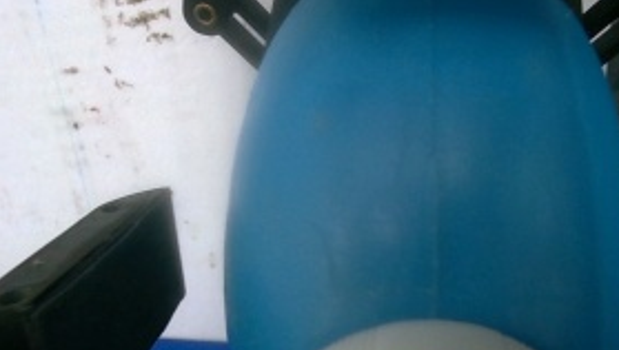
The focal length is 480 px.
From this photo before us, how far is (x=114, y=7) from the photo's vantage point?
10.60 inches

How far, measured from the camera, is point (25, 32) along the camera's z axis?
0.937 feet

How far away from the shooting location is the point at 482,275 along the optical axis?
6.3cm

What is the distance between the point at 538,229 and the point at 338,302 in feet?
0.097

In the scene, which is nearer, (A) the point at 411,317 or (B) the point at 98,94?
(A) the point at 411,317

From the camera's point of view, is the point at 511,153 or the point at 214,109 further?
the point at 214,109

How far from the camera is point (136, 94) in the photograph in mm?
282

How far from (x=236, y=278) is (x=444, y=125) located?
0.132 feet

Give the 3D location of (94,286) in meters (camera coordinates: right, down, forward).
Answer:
(-0.031, 0.016, 0.072)

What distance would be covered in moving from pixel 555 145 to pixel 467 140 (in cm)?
1.3

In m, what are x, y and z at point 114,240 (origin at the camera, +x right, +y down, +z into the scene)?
(-0.030, 0.010, 0.078)

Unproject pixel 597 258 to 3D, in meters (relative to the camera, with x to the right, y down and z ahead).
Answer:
(0.041, 0.012, 0.064)

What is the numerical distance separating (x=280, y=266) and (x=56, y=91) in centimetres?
26.9

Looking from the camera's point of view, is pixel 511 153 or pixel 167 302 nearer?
pixel 511 153

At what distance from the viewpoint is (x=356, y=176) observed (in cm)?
6.7

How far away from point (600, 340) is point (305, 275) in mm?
43

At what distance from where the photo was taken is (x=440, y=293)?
0.063 meters

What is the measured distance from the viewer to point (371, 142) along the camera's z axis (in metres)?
0.068

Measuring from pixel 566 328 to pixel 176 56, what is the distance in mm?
248

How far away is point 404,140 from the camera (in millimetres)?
66

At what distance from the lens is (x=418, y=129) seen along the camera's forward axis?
66 mm

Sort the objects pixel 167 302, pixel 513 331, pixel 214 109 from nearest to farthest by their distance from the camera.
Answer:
pixel 513 331, pixel 167 302, pixel 214 109

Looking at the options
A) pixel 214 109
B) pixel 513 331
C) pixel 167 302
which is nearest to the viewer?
pixel 513 331
